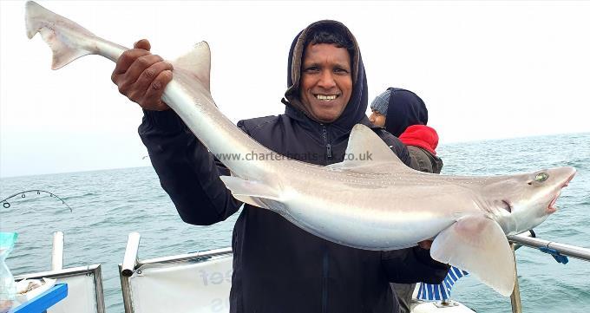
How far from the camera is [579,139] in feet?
262

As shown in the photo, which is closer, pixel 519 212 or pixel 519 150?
pixel 519 212

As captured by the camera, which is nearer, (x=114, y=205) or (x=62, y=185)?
(x=114, y=205)

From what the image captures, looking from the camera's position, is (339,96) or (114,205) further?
(114,205)

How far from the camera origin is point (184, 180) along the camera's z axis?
2.30 metres

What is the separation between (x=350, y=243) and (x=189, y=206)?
938 mm

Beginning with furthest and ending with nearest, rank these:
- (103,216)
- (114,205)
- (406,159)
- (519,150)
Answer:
(519,150), (114,205), (103,216), (406,159)

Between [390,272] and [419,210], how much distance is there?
648 millimetres

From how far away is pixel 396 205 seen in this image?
7.19ft

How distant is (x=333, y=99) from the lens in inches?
115

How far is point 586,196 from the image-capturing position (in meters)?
18.4

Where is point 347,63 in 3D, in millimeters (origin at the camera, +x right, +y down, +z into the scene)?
(381, -674, 2979)

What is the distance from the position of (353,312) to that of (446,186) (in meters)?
0.94

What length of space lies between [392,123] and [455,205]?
102 inches

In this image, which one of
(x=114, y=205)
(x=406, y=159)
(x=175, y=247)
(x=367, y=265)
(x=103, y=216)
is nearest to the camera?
(x=367, y=265)

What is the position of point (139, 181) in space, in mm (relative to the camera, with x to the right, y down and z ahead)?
(-22695, 3667, 59812)

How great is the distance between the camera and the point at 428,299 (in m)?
5.26

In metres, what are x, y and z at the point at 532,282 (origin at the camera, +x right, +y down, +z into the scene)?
(5.36, 2.84, 9.27)

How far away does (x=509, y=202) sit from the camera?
2227 millimetres

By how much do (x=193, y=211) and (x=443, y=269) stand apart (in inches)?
61.2

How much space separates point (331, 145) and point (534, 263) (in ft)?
32.8

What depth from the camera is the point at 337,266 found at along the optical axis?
246 cm

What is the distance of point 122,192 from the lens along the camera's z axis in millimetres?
42406
